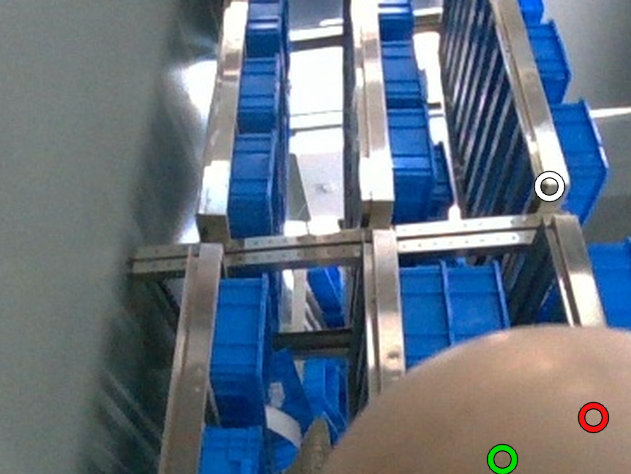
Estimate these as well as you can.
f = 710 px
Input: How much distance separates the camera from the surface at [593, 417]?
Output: around 0.076 m
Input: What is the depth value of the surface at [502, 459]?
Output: around 0.076 m
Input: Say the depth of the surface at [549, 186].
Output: around 2.238 m
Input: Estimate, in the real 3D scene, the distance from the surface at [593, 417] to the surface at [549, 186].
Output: around 2.283 m
